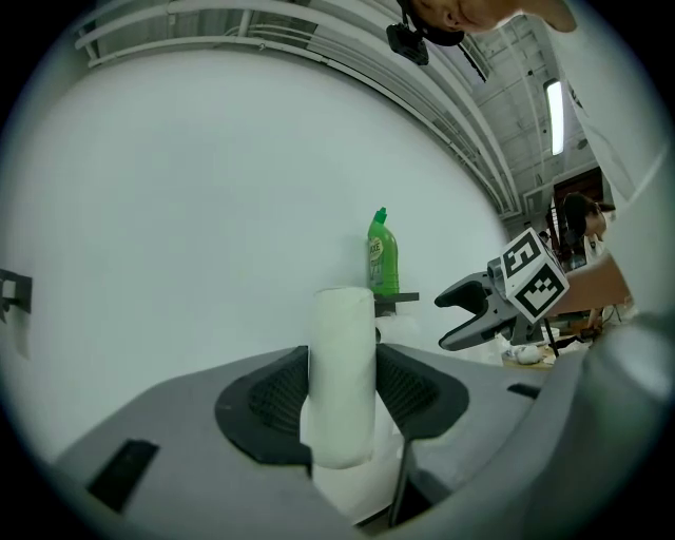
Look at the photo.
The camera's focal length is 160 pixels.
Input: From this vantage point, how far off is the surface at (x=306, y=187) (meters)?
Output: 0.397 meters
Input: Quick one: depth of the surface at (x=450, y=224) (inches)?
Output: 30.6 inches
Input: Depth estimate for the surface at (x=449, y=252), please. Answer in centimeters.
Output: 69.8 centimeters
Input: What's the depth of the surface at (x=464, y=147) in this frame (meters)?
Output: 1.267 meters
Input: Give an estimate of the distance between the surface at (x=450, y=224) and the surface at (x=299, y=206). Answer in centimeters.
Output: 84.0 centimeters
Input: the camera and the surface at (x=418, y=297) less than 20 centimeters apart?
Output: no
